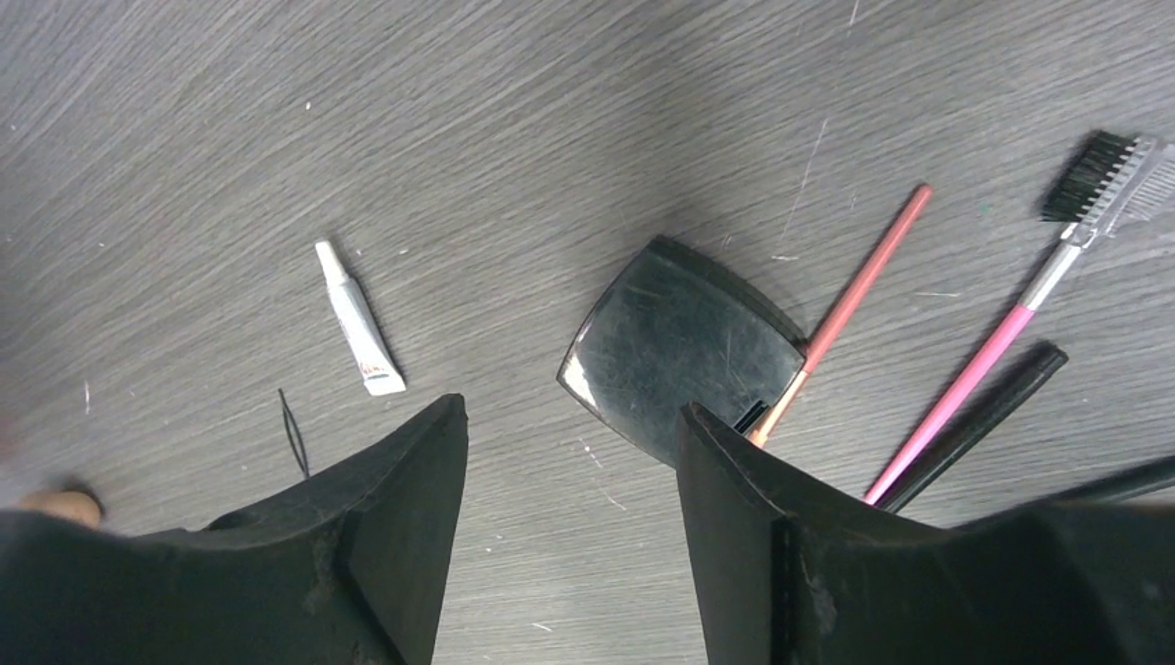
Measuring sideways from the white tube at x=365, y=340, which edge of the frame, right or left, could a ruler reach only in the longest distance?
right
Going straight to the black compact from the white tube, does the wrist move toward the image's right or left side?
right
